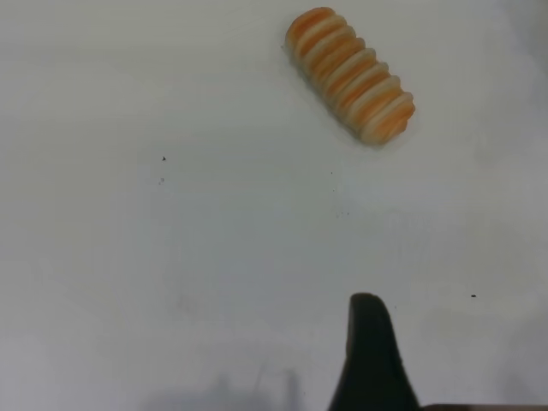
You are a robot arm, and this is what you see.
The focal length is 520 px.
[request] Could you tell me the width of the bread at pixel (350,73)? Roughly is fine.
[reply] 6 centimeters
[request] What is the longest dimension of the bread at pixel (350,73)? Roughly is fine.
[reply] 15 centimeters
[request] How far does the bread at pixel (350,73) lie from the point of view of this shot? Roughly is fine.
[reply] 47 centimeters
